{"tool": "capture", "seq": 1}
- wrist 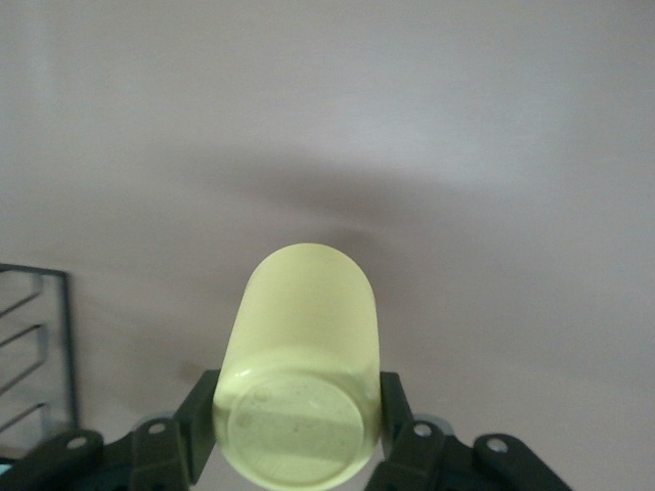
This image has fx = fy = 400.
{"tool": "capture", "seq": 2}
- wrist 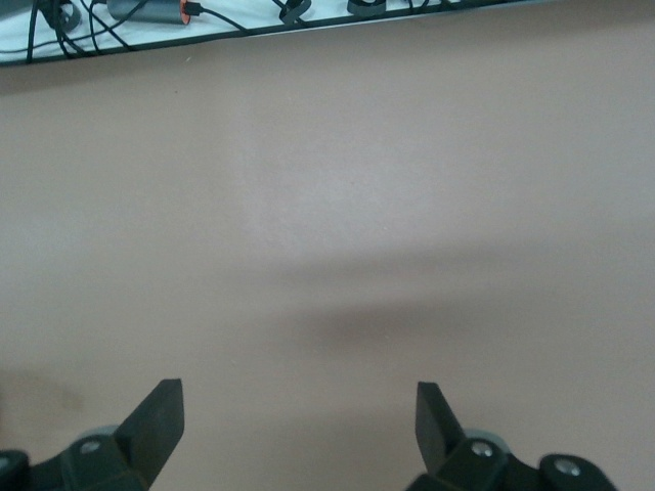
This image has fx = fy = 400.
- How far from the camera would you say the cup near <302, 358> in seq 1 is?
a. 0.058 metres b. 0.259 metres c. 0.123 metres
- c
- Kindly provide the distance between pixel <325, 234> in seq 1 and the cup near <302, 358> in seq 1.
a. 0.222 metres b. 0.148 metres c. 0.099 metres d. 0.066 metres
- a
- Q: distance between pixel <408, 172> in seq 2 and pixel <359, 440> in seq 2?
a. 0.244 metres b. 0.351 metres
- b
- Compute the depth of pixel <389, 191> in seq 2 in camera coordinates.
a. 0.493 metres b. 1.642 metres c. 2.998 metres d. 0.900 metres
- a
